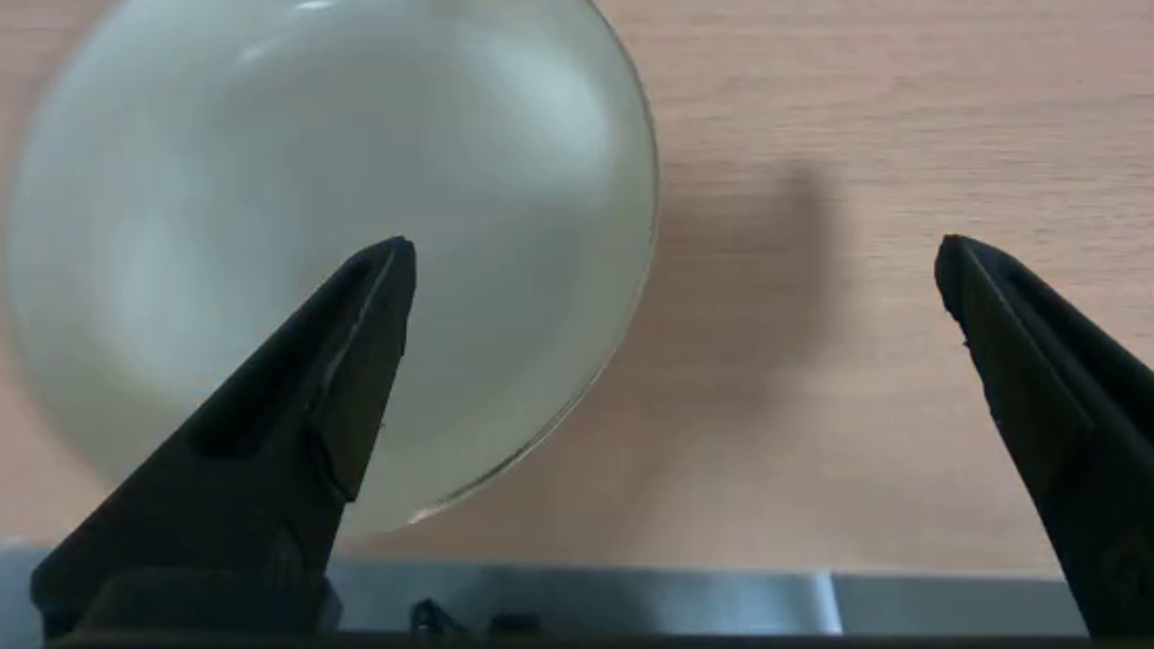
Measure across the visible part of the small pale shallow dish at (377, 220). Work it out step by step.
True span ≈ 16.5 cm
Opposite edges: (21, 149), (646, 274)
Span in pixels = √((646 − 21)² + (274 − 149)²) = 637 px
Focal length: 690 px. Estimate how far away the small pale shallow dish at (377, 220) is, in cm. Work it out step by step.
Distance = focal length × true span / span in pixels = 690 × 16.5 / 637 = 17.9 cm
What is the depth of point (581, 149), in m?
0.173
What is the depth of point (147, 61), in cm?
18.2
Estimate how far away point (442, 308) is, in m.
0.163
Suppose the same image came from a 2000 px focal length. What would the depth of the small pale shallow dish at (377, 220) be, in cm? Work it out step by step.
Distance = focal length × true span / span in pixels = 2000 × 16.5 / 637 = 51.8 cm
